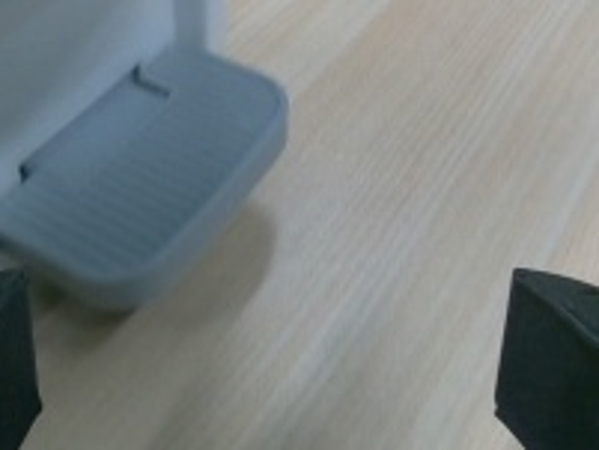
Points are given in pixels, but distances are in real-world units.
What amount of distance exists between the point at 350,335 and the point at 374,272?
19 millimetres

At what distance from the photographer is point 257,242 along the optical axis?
0.17 m

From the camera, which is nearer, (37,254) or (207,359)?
(37,254)

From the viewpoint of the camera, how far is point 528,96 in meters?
0.21

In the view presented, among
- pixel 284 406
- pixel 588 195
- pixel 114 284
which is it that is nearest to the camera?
pixel 114 284

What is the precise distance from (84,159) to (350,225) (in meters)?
0.07

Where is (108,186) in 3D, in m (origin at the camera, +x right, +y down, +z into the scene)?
(-0.041, -0.008, 0.134)

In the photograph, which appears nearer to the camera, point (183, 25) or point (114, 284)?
point (114, 284)

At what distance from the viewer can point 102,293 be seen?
122mm

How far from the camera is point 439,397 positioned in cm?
14.8

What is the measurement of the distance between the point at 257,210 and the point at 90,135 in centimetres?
5.0

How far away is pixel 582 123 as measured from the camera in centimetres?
20.6

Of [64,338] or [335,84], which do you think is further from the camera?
[335,84]

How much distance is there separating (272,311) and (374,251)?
0.03 m

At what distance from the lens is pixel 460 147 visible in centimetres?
19.5

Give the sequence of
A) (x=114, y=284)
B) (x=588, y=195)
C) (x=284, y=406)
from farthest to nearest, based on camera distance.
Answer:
(x=588, y=195) → (x=284, y=406) → (x=114, y=284)

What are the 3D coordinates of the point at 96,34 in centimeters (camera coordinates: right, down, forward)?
(-4.2, -4.0, 13.3)

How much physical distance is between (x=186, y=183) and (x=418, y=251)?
67mm

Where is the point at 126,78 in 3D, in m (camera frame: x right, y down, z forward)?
(-0.042, -0.035, 0.153)

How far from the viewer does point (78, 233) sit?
4.97 inches

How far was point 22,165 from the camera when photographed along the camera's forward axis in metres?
0.13

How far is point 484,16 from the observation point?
234 mm

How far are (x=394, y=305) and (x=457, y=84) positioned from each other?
0.278ft
